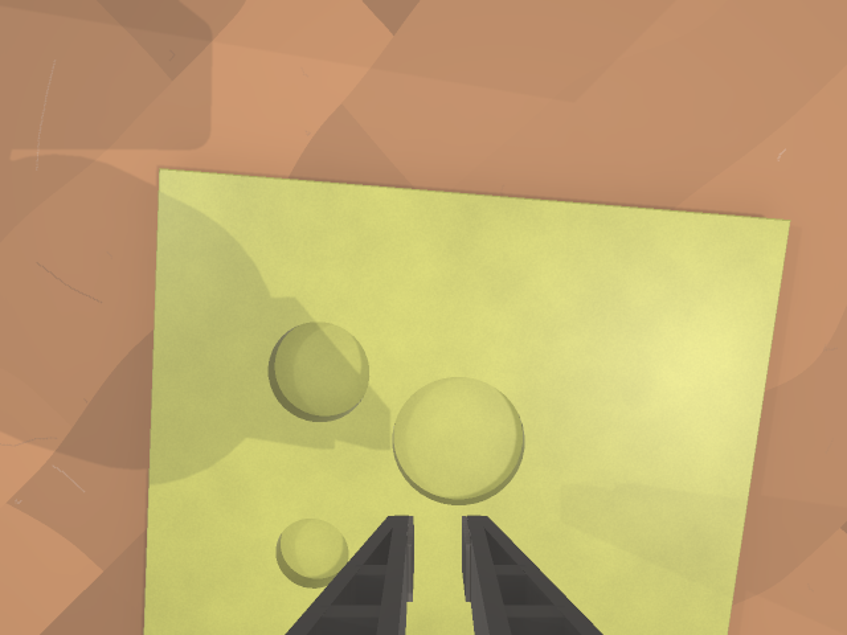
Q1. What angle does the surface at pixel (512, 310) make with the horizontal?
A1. 0°

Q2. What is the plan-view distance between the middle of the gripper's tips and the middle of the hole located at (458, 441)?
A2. 0.9 centimetres

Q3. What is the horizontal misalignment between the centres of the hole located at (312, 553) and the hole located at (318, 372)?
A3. 6.5 centimetres

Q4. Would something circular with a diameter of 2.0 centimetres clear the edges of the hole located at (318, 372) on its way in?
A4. yep

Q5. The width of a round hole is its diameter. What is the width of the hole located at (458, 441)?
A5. 4.5 centimetres

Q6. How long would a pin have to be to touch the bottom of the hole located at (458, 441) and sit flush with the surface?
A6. 0.5 centimetres

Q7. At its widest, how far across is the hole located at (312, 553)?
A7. 2.6 centimetres

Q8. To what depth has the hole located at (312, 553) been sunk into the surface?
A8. 0.6 centimetres

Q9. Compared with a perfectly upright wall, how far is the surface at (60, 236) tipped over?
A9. 90°

